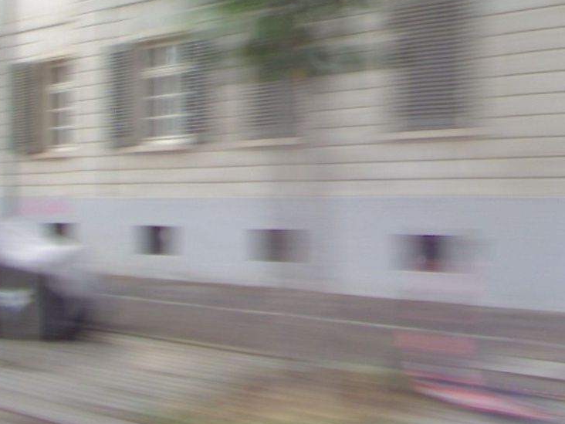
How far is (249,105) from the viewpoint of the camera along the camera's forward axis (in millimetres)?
11402

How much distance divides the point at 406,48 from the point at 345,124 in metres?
1.31

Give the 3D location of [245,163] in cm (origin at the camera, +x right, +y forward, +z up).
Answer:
(-53, 1155, 70)

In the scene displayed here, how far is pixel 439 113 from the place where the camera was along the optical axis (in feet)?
30.6

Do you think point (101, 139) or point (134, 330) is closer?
point (134, 330)

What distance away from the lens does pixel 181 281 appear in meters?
12.1

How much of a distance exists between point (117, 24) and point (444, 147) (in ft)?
22.0

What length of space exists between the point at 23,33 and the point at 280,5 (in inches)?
466

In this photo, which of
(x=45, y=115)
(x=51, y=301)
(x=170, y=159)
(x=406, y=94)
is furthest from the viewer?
(x=45, y=115)

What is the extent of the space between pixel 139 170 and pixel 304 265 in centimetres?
806

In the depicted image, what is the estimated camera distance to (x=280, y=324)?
27.6ft

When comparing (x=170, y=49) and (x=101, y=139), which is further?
(x=101, y=139)

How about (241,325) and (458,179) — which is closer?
(241,325)

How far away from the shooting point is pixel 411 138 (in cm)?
959

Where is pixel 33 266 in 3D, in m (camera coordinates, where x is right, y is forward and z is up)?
(-2.41, 7.99, -0.51)

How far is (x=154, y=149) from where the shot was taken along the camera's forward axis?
1278 centimetres

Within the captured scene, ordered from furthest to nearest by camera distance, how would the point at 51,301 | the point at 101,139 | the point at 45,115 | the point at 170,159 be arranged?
the point at 45,115 > the point at 101,139 > the point at 170,159 > the point at 51,301

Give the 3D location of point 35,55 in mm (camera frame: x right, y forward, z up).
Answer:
(-4677, 15414, 2903)

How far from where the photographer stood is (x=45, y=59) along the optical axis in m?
15.2

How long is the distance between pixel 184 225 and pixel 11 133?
18.0ft

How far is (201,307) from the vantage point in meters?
9.76

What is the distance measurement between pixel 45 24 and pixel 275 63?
1087 cm

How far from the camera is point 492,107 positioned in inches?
350
